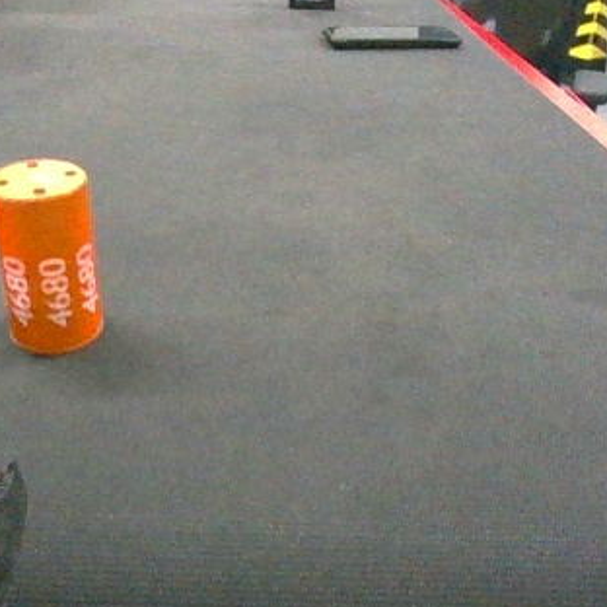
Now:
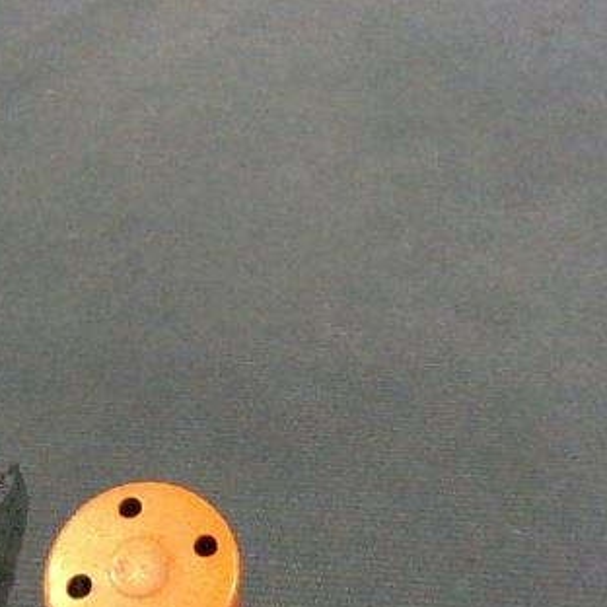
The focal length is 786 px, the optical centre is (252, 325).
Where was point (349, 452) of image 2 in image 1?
[186, 248]
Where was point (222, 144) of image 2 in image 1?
[127, 138]
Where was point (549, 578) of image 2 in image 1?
[300, 289]
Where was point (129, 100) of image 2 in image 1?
[65, 121]
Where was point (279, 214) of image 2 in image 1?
[161, 165]
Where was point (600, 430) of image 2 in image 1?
[349, 240]
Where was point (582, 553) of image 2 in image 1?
[323, 280]
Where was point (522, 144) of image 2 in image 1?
[336, 137]
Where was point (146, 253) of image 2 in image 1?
hidden
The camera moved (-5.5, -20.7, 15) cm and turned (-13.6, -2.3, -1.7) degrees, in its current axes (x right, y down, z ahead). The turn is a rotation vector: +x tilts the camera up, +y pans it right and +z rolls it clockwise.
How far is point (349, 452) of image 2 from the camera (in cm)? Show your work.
In image 1: (186, 248)
Lens distortion: small
With the camera's turn undone = (186, 248) rotated by (13.6, 2.3, 1.7) degrees = (220, 50)
Shift in y = 50 − 452 = -402 px
Pixels from centre = 50 − 325 = -275 px
Depth = (focal length × move down − pixels from centre × move ahead) ÷ shift = (786 × (-20.7) − (-275) × 15) ÷ (-402) = (-16270.2 − (-4125)) ÷ (-402) = -12145.2 ÷ (-402) = 30.2 cm
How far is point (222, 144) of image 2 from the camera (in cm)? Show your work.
In image 1: (127, 138)
Lens distortion: small
With the camera's turn undone = (127, 138) rotated by (13.6, 2.3, 1.7) degrees = (158, -77)
Shift in y = -77 − 144 = -221 px
Pixels from centre = -77 − 325 = -402 px
Depth = (focal length × move down − pixels from centre × move ahead) ÷ shift = (786 × (-20.7) − (-402) × 15) ÷ (-221) = (-16270.2 − (-6030)) ÷ (-221) = -10240.2 ÷ (-221) = 46.3 cm
